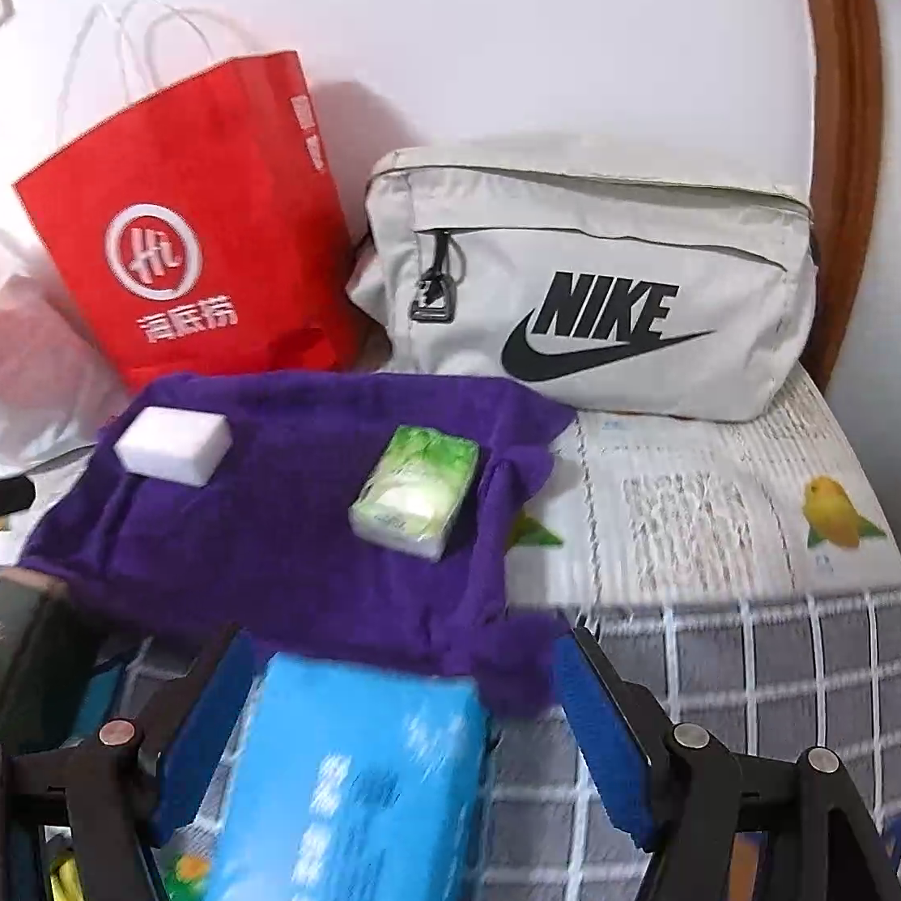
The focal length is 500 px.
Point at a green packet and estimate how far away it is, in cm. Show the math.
Location: (414, 495)
Opposite edges: (373, 471), (460, 507)
Apparent span = sqrt((460 - 373)^2 + (507 - 471)^2) = 94 px
Real span: about 5.5 cm
Depth = focal length * real span / apparent span = 500 * 5.5 / 94 = 29.3 cm
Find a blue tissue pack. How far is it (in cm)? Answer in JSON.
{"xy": [350, 805], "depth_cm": 15.1}
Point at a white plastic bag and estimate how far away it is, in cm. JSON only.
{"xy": [18, 388], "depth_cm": 34.7}
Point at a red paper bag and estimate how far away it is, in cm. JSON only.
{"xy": [193, 227], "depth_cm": 28.8}
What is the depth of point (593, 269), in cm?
26.4
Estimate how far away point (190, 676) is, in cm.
8.8
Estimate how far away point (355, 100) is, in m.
0.314
